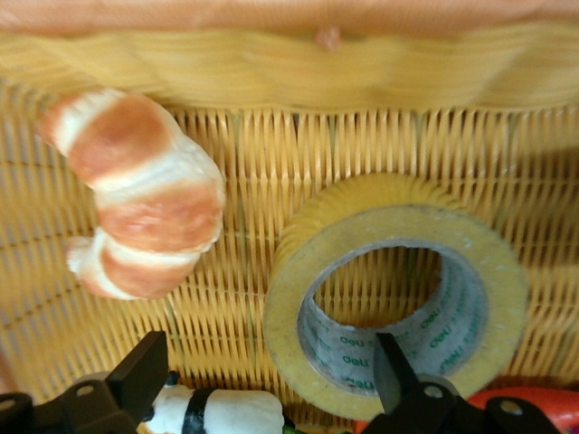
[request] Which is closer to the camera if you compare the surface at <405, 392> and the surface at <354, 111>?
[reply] surface at <405, 392>
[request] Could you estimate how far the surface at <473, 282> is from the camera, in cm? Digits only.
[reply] 14.7
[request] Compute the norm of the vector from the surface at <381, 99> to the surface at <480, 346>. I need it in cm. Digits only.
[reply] 11.8
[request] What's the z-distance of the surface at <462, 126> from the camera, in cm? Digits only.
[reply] 16.8
